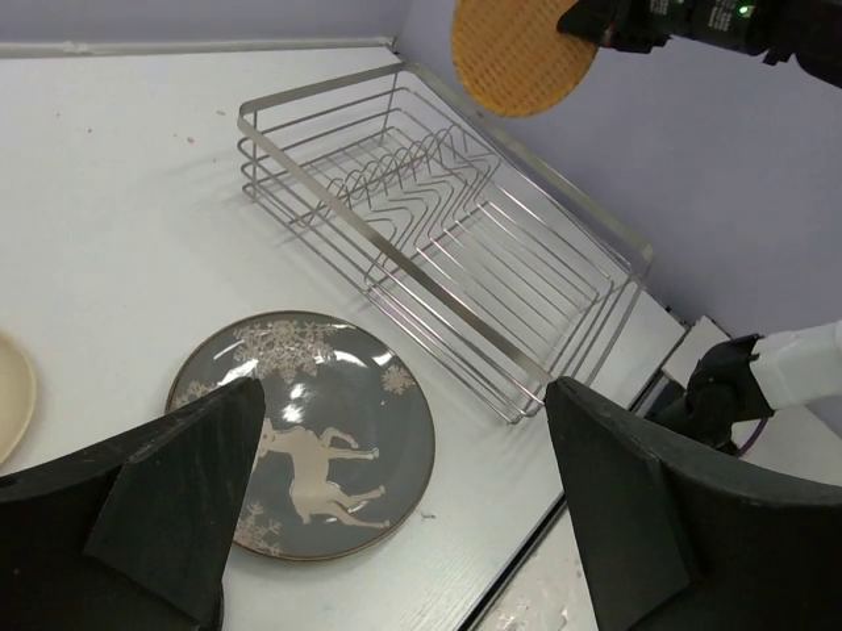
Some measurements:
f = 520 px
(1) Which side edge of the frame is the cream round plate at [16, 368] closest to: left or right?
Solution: Left.
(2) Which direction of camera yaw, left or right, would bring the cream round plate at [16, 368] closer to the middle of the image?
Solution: Left.
